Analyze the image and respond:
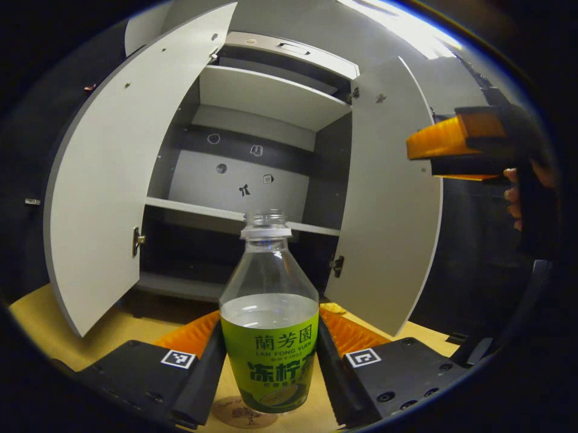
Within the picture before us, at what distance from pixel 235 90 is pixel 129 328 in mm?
831

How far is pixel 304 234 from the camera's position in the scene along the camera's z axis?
2.143ft

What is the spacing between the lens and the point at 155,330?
29.4 cm

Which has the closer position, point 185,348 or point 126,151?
point 185,348

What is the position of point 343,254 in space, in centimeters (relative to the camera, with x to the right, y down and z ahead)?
(13.5, 10.5, 45.0)

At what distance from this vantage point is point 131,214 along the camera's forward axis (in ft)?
0.838

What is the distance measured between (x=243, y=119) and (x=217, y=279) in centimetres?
62.9

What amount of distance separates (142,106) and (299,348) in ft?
1.213

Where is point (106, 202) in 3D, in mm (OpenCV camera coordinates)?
(-240, -23, 170)

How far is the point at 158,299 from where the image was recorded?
1.420ft

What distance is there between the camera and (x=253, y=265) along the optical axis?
0.106 metres

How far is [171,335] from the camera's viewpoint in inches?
3.05

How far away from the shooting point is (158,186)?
40.2 centimetres

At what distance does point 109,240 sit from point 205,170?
1.547 ft

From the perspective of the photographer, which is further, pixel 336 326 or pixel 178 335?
pixel 336 326

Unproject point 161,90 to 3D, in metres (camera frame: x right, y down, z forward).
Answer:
(-0.213, -0.254, 0.208)

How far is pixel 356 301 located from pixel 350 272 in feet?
0.261

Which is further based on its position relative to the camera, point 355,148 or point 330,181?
point 330,181

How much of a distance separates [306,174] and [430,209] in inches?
21.11

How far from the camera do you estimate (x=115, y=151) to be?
0.532 ft

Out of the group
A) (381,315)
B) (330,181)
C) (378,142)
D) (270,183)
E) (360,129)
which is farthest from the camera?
(270,183)

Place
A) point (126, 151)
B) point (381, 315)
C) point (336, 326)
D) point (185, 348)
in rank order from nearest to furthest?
1. point (185, 348)
2. point (336, 326)
3. point (126, 151)
4. point (381, 315)

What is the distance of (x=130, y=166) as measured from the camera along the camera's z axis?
0.708ft
